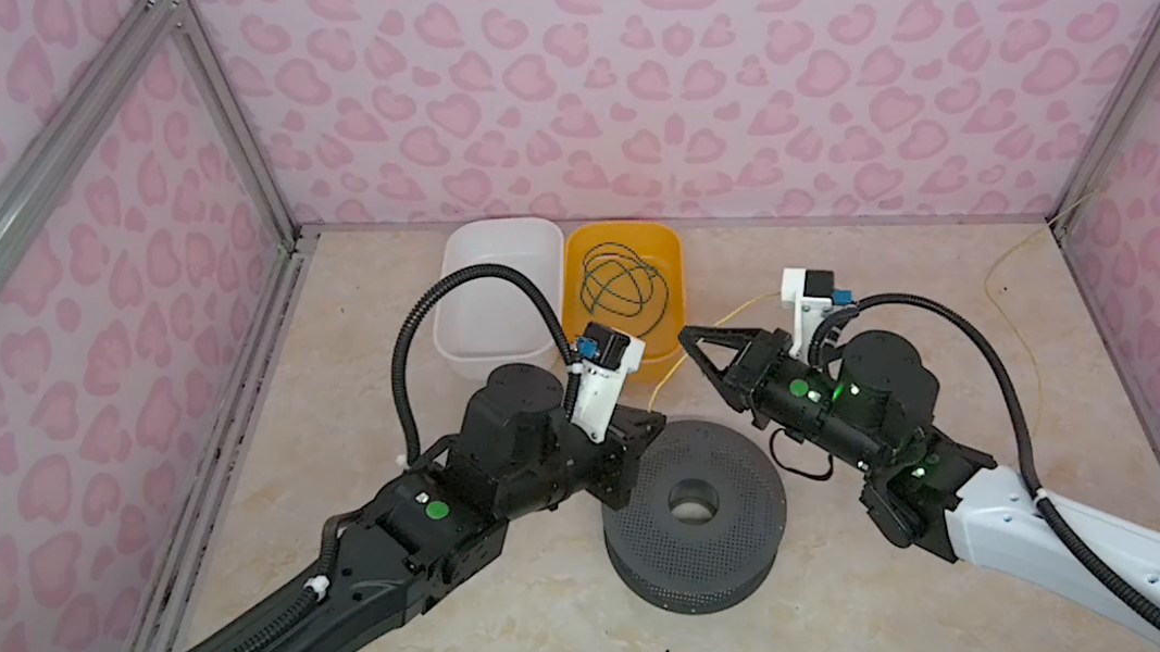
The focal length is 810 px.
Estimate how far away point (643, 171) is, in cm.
119.7
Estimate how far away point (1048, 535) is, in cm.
53.2
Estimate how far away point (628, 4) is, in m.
1.00
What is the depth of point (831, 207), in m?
1.26
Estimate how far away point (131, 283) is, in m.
0.92
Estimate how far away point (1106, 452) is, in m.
0.99
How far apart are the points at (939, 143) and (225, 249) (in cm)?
101.4
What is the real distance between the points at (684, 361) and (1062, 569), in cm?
33.7
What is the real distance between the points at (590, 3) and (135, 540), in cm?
82.1
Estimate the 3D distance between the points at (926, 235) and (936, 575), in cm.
53.0
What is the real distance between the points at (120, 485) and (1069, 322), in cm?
120.5
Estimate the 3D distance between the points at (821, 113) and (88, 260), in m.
0.90
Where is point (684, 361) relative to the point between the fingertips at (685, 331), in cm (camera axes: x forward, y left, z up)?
-1.4, 0.2, -2.6
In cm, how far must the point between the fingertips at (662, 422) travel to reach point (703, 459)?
17.3
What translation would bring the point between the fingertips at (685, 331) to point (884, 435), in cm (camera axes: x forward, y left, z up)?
-14.5, -14.0, -7.1
